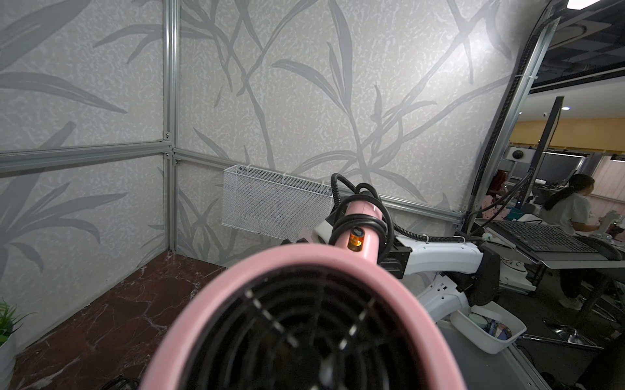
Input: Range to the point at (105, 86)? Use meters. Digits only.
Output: 0.554
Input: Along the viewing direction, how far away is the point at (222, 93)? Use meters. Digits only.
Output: 0.731
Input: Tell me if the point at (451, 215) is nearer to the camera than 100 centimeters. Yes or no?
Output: Yes
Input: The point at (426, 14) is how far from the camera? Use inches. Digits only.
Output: 23.5
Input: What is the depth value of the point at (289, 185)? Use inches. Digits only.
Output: 29.2
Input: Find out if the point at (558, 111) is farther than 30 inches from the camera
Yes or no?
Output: No
